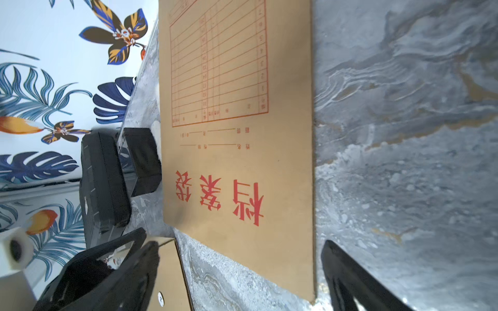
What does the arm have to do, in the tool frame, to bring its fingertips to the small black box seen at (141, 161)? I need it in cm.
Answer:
17.6 cm to the left; 6.1 cm down; 20.0 cm forward
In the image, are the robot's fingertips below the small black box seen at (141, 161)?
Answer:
yes
